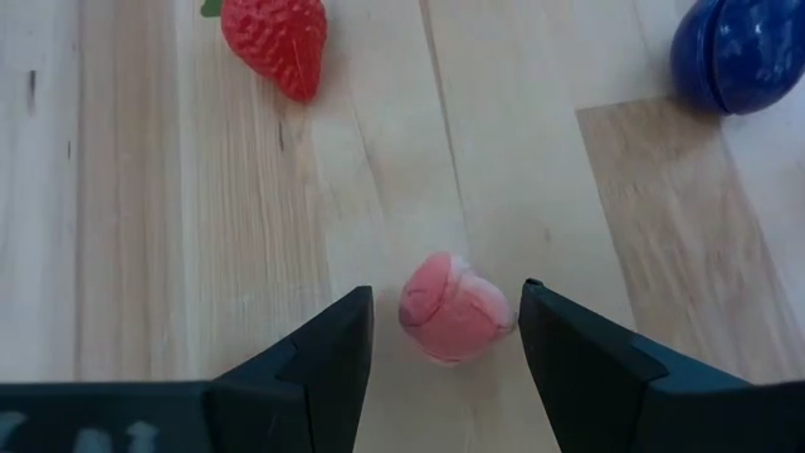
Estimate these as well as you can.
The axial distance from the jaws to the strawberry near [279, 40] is 3.3 centimeters.
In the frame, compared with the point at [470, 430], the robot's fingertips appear higher.
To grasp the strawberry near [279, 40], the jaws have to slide left.
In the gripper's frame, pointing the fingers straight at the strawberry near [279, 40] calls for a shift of 4.7 centimeters left and 6.7 centimeters up.
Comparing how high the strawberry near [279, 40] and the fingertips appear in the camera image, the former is higher.
